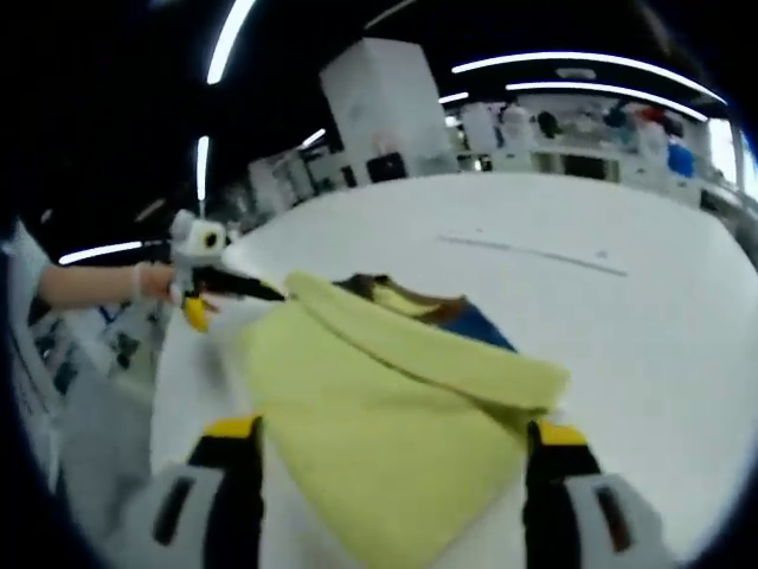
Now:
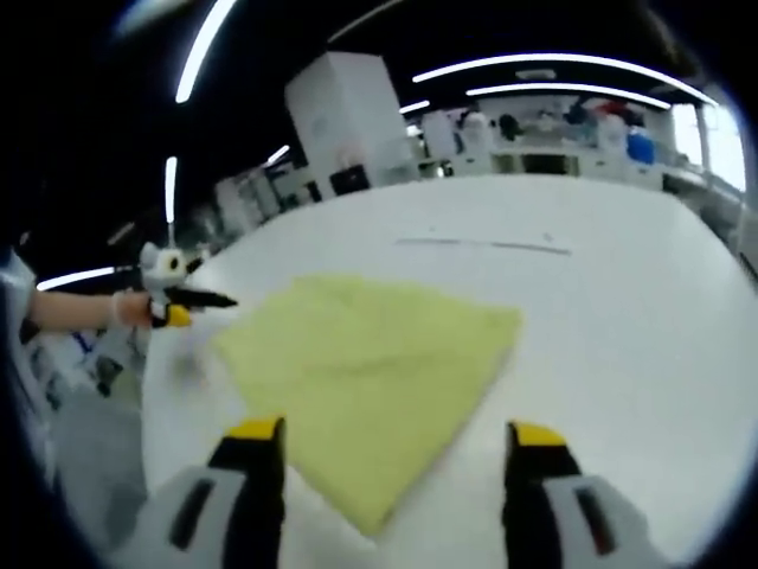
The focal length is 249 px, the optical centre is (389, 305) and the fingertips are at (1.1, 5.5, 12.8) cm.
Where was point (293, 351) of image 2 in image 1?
[320, 358]
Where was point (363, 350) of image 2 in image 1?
[397, 369]
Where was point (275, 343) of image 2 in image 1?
[301, 344]
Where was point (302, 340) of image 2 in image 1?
[331, 346]
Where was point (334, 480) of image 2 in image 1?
[354, 522]
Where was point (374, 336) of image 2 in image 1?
[411, 353]
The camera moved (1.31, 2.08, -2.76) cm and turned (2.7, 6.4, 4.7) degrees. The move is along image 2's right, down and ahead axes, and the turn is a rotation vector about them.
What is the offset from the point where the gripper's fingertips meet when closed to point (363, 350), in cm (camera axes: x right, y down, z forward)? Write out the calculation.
In image 1: (397, 369)
Lens distortion: small
Without the rotation = (397, 369) rotated by (-2.7, -6.4, -4.7) degrees = (375, 382)
Shift in y = 382 - 350 = 32 px
Pixels from centre = 382 - 305 = 77 px
Depth = (focal length * move down - pixels from centre * move ahead) / shift = (249 * 2.08 - 77 * (-2.76)) / 32 = (517.92 - (-212.52)) / 32 = 730.44 / 32 = 22.8 cm
Right of the camera = (x - centre x) * depth / focal length = (363 - 389) * 22.8 / 249 = -2.4 cm
Down from the camera = (y - centre y) * depth / focal length = (350 - 305) * 22.8 / 249 = 4.1 cm
From the fingertips = (right, down, depth) - fingertips = (-2.4, 4.1, 22.8) - (1.1, 5.5, 12.8) = (-3.5, -1.4, 10.0) cm
Between the fingers? no
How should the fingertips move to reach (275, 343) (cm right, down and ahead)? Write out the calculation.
In image 1: (301, 344)
Lens distortion: small
Without the rotation = (301, 344) rotated by (-2.7, -6.4, -4.7) degrees = (272, 367)
Shift in y = 367 - 343 = 24 px
Pixels from centre = 367 - 305 = 62 px
Depth = (focal length * move down - pixels from centre * move ahead) / shift = (249 * 2.08 - 62 * (-2.76)) / 24 = (517.92 - (-171.12)) / 24 = 689.04 / 24 = 28.7 cm
Right of the camera: about -14.4 cm
Down from the camera: about 4.7 cm
From the fingertips = (right, down, depth) - fingertips = (-14.4, 4.7, 28.7) - (1.1, 5.5, 12.8) = (-15.5, -0.8, 15.9) cm
Between the fingers? no
